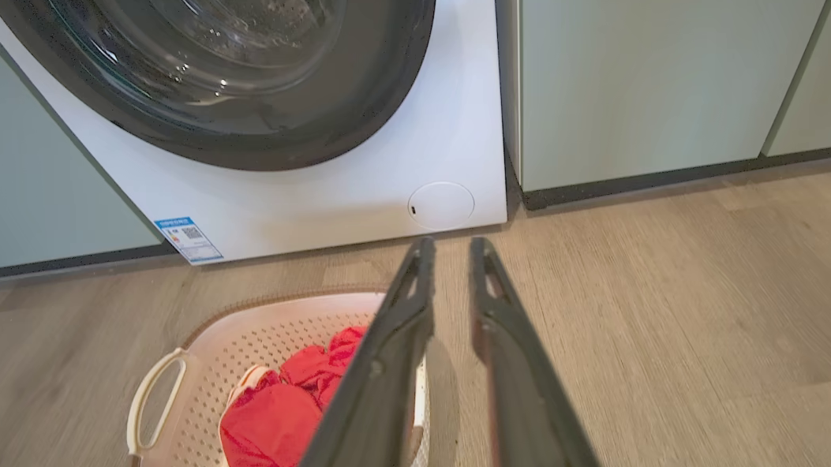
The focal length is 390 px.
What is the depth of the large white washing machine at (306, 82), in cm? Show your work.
True size ≈ 60.9 cm
Edge pixels: (33, 82), (498, 82)
Size in the image = 498 - 33 = 465 px
Distance = focal length * true size / size in the image = 390 * 60.9 / 465 = 51.1 cm
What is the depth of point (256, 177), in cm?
60.1
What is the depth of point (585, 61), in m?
0.537
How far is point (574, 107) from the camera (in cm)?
58.2
